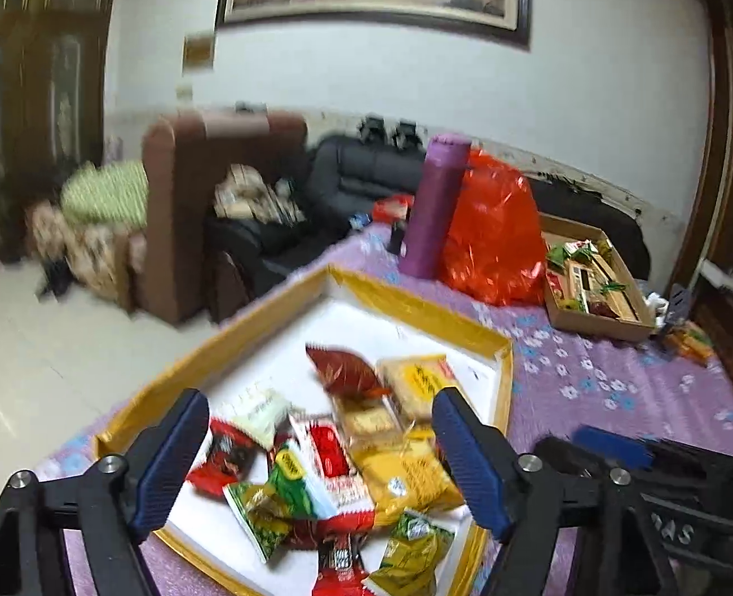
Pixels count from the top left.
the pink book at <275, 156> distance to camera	No pink book visible
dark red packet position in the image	<343, 372>
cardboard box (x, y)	<601, 324>
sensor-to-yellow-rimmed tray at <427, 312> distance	381 mm
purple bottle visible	Yes
